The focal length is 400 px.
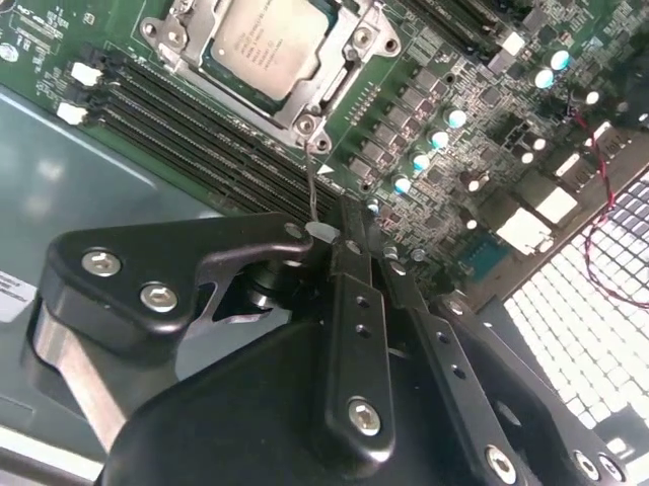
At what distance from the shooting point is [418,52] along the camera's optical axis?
7.40 inches

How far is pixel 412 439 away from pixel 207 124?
0.589 feet

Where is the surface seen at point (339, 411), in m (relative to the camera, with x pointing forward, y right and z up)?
(0.061, 0.002, -0.026)

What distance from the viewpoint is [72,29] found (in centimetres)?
18.6

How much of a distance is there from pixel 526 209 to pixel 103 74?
0.211 m

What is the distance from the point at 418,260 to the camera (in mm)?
237

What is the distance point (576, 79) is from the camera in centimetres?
19.2

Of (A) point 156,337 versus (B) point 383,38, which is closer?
(A) point 156,337

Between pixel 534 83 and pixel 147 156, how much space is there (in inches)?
7.72

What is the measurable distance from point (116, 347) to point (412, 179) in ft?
0.586

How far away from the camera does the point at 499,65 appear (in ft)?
0.566

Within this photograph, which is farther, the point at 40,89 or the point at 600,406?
the point at 40,89

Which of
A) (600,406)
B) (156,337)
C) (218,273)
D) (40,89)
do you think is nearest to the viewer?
(156,337)

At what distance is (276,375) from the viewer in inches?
2.84

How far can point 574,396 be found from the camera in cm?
15.1

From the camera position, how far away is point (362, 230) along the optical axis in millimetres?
138

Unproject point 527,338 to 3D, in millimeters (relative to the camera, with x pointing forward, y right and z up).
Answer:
(183, 94, -45)

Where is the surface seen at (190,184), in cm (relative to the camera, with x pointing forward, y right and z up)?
(22.0, -7.3, 3.1)

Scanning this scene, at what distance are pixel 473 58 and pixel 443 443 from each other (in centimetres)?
17.7

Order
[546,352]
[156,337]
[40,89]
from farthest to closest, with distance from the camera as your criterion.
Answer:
1. [40,89]
2. [546,352]
3. [156,337]

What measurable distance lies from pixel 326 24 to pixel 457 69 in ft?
0.218

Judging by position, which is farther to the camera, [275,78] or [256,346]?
[275,78]

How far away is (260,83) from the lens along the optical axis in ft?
0.615
